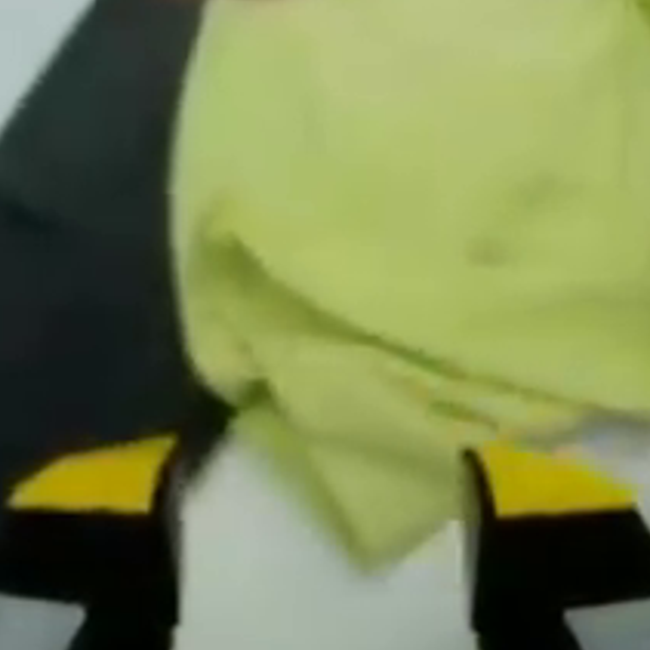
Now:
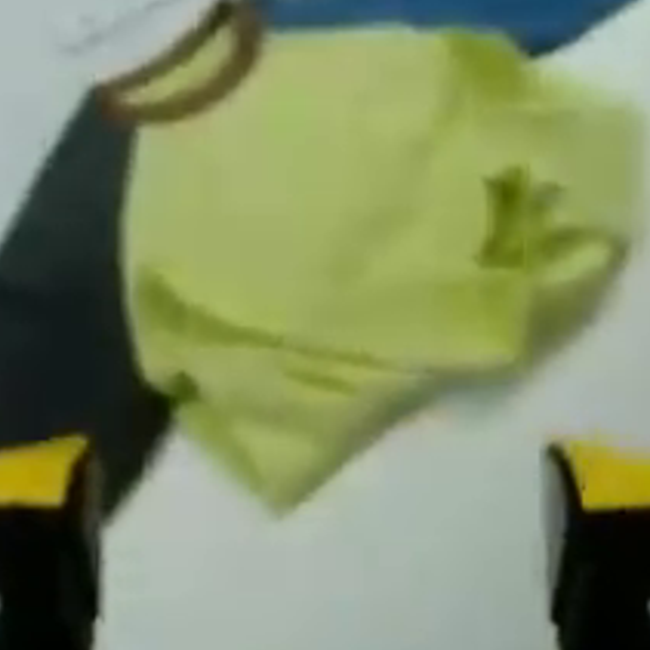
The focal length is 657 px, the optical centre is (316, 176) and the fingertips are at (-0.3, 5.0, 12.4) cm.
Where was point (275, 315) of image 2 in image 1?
[383, 301]
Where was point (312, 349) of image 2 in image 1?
[430, 356]
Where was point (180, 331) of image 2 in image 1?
[248, 303]
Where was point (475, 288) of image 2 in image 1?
out of view
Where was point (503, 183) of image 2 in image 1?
out of view
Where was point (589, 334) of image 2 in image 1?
out of view
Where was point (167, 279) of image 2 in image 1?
[236, 225]
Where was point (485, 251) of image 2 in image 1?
out of view
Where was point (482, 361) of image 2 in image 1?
out of view
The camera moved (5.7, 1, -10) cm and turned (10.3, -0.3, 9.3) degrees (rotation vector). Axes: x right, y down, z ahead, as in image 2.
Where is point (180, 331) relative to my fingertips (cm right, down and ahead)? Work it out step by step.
Same point in image 1: (248, 303)
Lens distortion: small
Corrected for the turn = (248, 303) rotated by (-10.3, 0.3, -9.3) degrees = (280, 441)
Shift in y = 441 - 331 = 110 px
Pixels from centre = 441 - 176 = 265 px
Depth = (focal length * move down - pixels from centre * move ahead) / shift = (657 * 1 - 265 * (-10)) / 110 = (657 - (-2650)) / 110 = 3307 / 110 = 30.1 cm
Right of the camera ≈ -6.5 cm
Down from the camera ≈ 7.4 cm
Offset = (right, down, depth) - fingertips = (-6.5, 7.4, 30.1) - (-0.3, 5.0, 12.4) = (-6.2, 2.4, 17.7) cm
Between the fingers? no
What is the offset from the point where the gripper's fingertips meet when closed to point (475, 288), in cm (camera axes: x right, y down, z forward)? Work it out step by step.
Same point in image 1: out of view, so can't triangulate
Depth ≈ 30.1 cm
Right of the camera ≈ 7.5 cm
Down from the camera ≈ 5.3 cm
Offset = (right, down, depth) - fingertips = (7.5, 5.3, 30.1) - (-0.3, 5.0, 12.4) = (7.8, 0.3, 17.7) cm
Between the fingers? no
